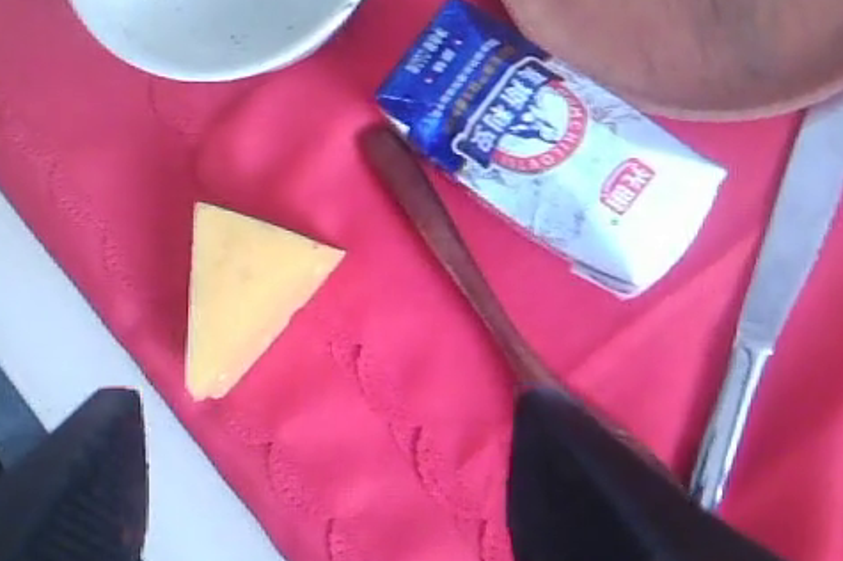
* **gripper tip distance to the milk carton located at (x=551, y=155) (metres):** 0.169
